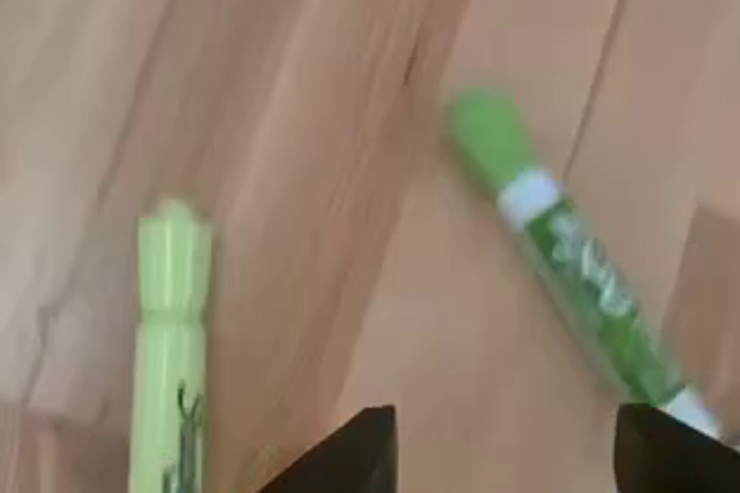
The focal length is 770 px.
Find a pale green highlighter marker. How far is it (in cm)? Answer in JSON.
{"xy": [568, 254], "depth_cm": 21.0}
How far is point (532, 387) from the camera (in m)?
0.223
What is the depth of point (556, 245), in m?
0.210
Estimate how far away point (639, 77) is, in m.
0.236
